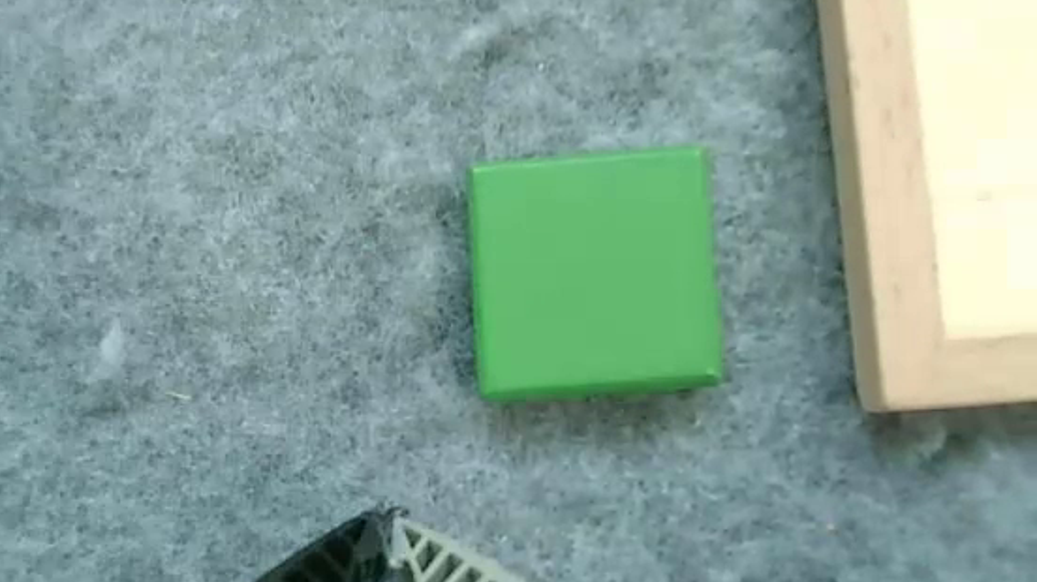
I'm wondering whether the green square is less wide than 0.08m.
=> yes
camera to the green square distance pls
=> 0.122m or so.
